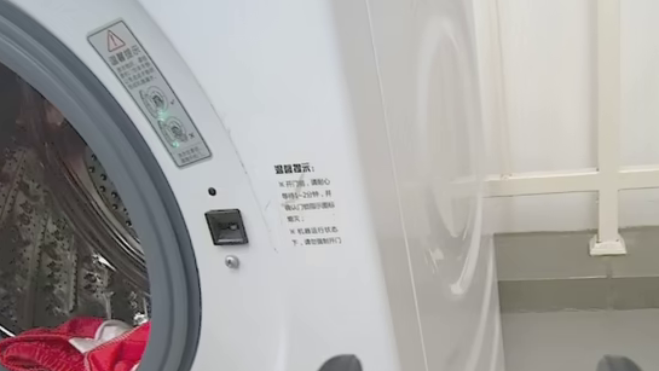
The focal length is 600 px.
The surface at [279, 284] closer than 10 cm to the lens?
No.

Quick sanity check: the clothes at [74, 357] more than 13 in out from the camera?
Yes.

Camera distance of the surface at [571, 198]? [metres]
Roughly 1.073 m.

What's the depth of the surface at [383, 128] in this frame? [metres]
Roughly 0.332 m.

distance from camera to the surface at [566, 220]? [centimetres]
Roughly 108.8 cm.

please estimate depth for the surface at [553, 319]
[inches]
Roughly 37.8 in.

